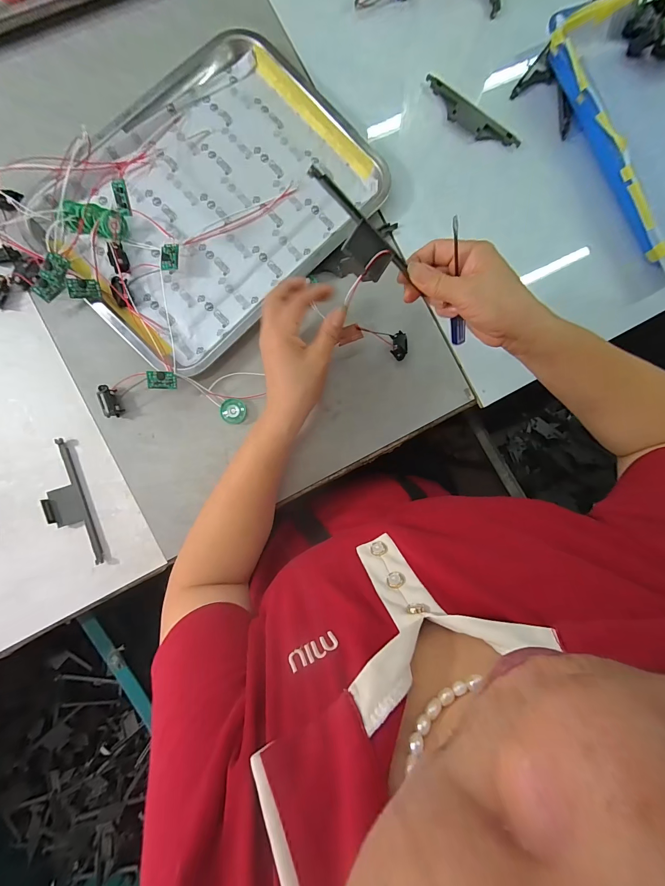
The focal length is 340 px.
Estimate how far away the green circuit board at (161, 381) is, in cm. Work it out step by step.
Edge pixels: (146, 379), (177, 380)
Physical size ≈ 3.3 cm
Apparent size = √((177 - 146)² + (380 - 379)²) = 31 px
Depth = focal length · physical size / apparent size = 340 · 3.3 / 31 = 36.2 cm
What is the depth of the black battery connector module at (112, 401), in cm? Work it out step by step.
Edge pixels: (102, 384), (116, 417)
Physical size ≈ 3.8 cm
Apparent size = √((116 - 102)² + (417 - 384)²) = 36 px
Depth = focal length · physical size / apparent size = 340 · 3.8 / 36 = 35.9 cm
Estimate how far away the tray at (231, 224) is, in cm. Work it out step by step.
Edge pixels: (93, 311), (323, 98)
Physical size ≈ 35.2 cm
Apparent size = √((323 - 93)² + (311 - 98)²) = 313 px
Depth = focal length · physical size / apparent size = 340 · 35.2 / 313 = 38.2 cm
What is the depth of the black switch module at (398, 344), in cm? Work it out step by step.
Edge pixels: (399, 331), (399, 361)
Physical size ≈ 3.5 cm
Apparent size = 361 - 331 = 30 px
Depth = focal length · physical size / apparent size = 340 · 3.5 / 30 = 39.7 cm
